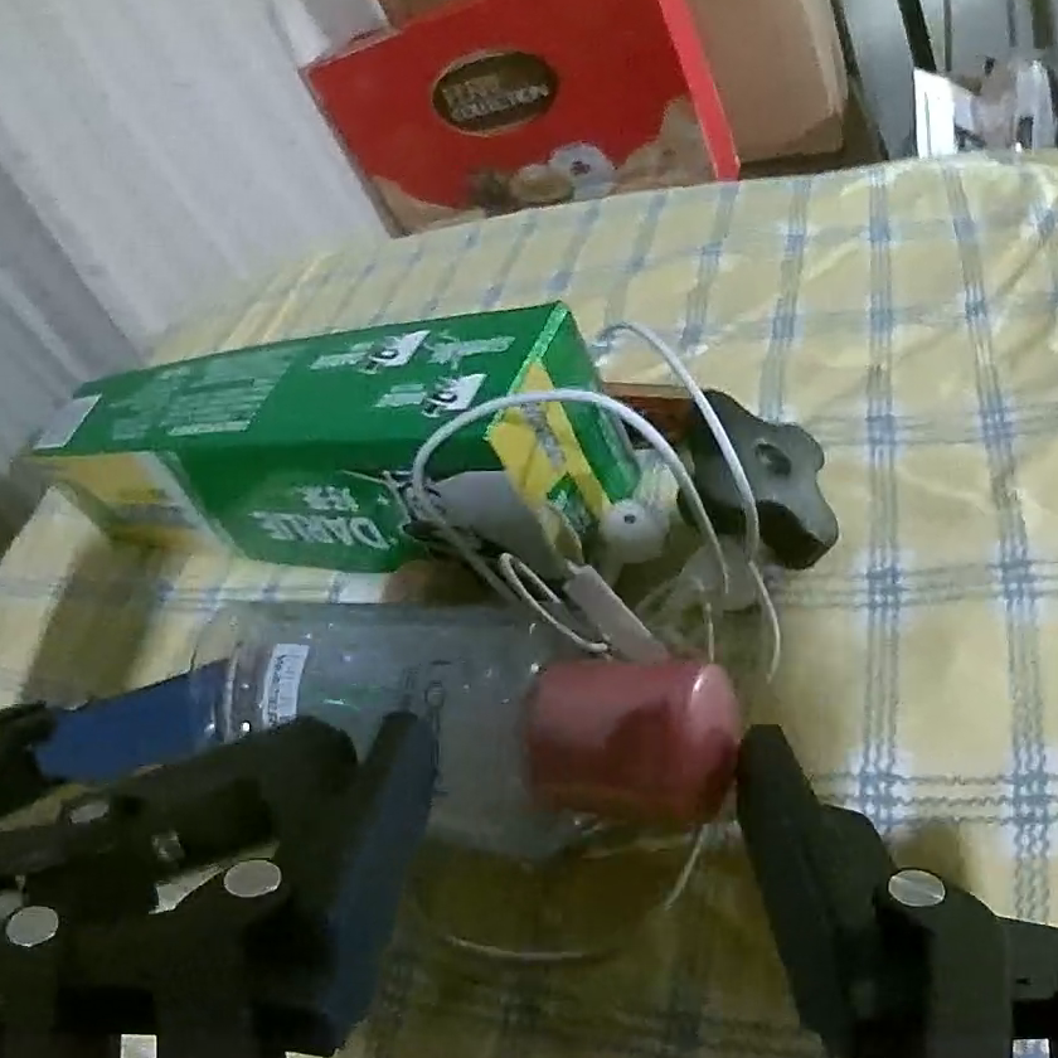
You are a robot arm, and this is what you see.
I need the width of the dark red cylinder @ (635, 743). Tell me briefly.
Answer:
The dark red cylinder @ (635, 743) is approximately 3.4 cm in width.
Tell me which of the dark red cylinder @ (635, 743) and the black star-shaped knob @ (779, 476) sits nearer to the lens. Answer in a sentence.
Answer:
Depth-wise, of the dark red cylinder @ (635, 743) and the black star-shaped knob @ (779, 476), the nearer is the dark red cylinder.
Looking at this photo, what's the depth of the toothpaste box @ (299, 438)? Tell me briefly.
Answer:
The depth of the toothpaste box @ (299, 438) is 16.7 cm.
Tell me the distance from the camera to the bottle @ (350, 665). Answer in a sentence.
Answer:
The distance from the camera to the bottle @ (350, 665) comes out to 14.5 cm.
